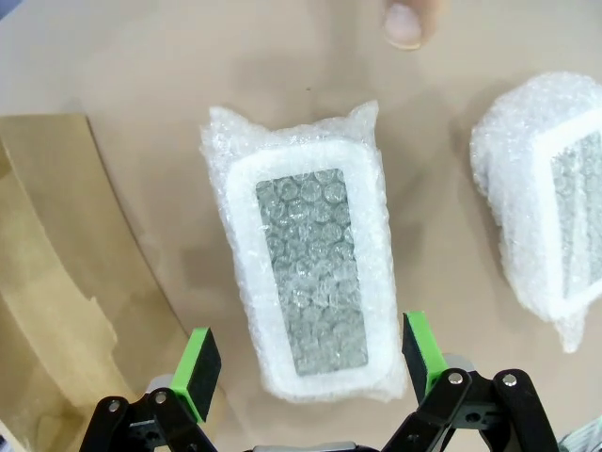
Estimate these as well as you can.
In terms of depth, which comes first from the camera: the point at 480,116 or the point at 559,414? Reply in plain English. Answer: In this photo, of the point at 480,116 and the point at 559,414, the one closer to the camera is the point at 480,116.
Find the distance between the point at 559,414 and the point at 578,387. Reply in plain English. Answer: A straight line from the point at 559,414 to the point at 578,387 would be 0.042 meters long.
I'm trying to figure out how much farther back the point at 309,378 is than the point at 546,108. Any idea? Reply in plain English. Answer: Seen from the camera, the point at 309,378 lies further off than the point at 546,108 by about 0.047 meters.
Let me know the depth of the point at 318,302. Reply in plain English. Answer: In this image, the depth of the point at 318,302 is roughly 0.168 meters.
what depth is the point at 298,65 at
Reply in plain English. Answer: The point at 298,65 appears at a camera distance of 0.187 meters.
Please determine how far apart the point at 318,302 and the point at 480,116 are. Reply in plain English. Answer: Measured point to point, the point at 318,302 and the point at 480,116 are 0.156 meters apart.
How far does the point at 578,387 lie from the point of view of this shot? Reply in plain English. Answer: The depth of the point at 578,387 is 0.266 meters.
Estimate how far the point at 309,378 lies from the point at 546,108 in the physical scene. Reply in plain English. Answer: A string stretched from the point at 546,108 to the point at 309,378 would measure 0.191 meters.
